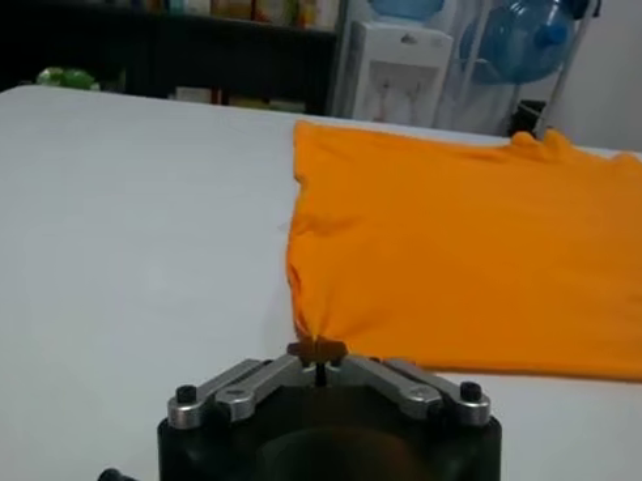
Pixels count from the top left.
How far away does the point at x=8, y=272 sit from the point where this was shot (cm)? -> The depth is 26.2 centimetres.
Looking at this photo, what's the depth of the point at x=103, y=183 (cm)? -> About 38.4 centimetres from the camera.
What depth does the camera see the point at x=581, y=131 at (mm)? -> Roughly 2012 millimetres.
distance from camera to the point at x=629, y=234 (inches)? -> 17.1 inches.
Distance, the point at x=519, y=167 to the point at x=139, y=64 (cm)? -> Somewhere around 162.4 centimetres.
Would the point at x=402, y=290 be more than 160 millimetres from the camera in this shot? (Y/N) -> Y
